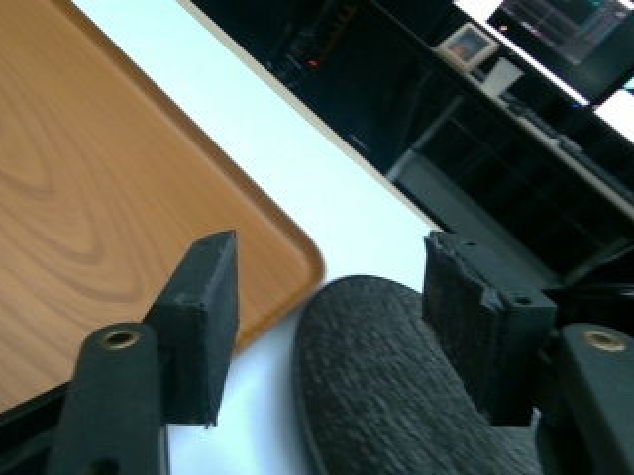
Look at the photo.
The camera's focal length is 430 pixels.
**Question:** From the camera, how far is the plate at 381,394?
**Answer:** About 10 inches.

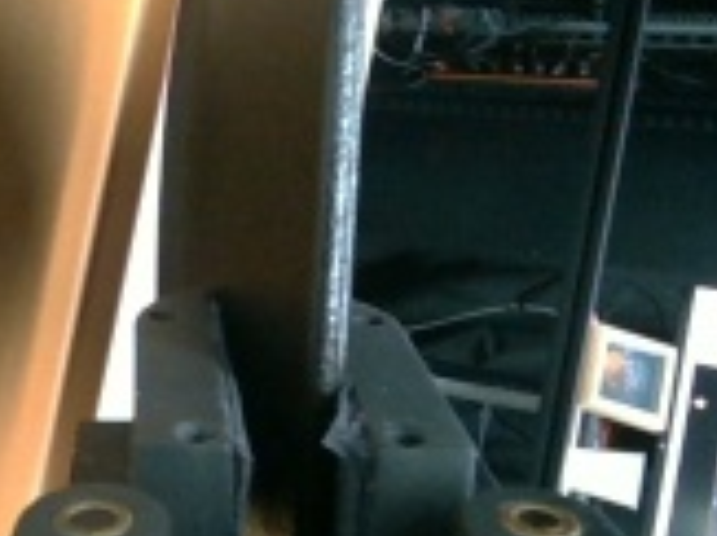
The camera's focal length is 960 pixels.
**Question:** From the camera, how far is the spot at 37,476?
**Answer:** About 11 inches.

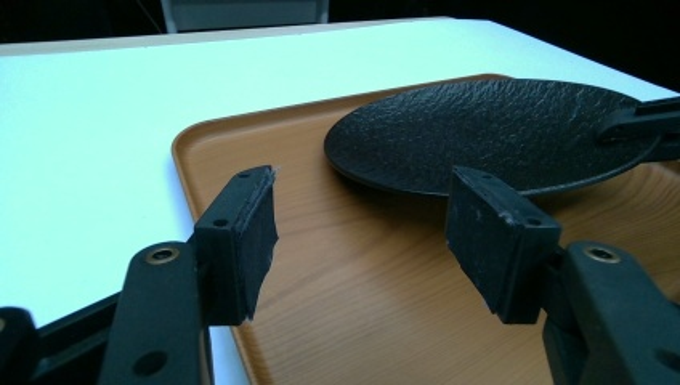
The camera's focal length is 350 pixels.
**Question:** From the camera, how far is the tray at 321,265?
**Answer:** About 8 inches.

